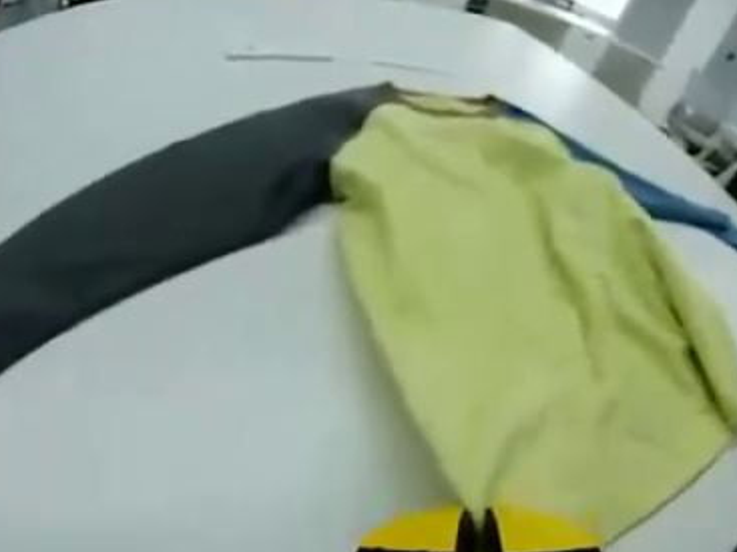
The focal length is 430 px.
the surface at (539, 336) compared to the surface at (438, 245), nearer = surface at (539, 336)
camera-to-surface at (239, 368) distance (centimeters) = 17.4
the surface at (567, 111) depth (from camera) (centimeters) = 51.9
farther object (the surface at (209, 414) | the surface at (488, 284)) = surface at (488, 284)
